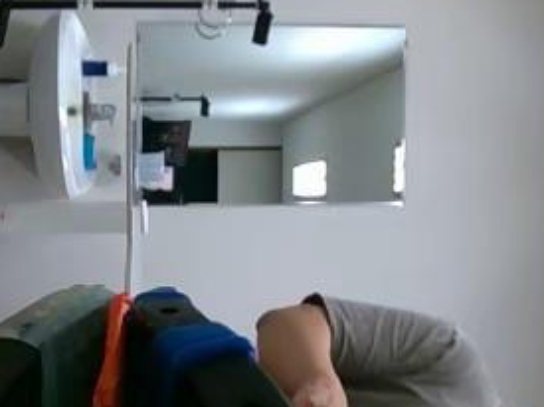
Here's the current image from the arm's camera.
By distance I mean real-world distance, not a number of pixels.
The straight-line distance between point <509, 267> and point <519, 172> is 0.3 m.
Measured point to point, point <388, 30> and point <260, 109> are 0.5 m apart.
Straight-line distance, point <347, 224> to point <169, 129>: 0.7 m.
